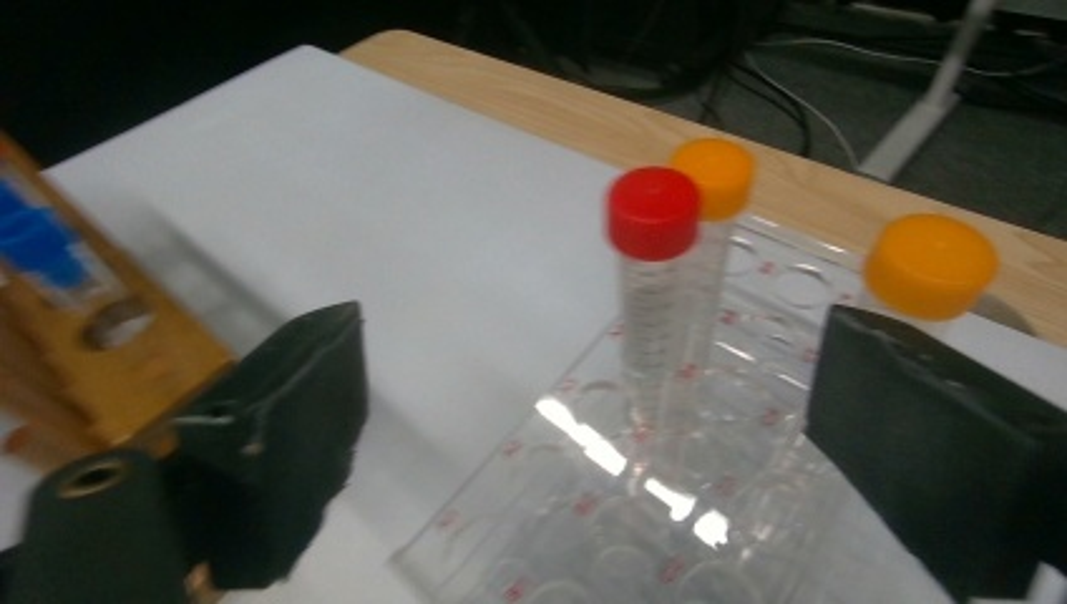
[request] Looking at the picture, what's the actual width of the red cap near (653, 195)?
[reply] 2 centimetres.
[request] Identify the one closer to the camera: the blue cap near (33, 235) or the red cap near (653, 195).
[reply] The red cap.
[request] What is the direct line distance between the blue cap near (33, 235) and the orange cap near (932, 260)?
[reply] 22 centimetres.
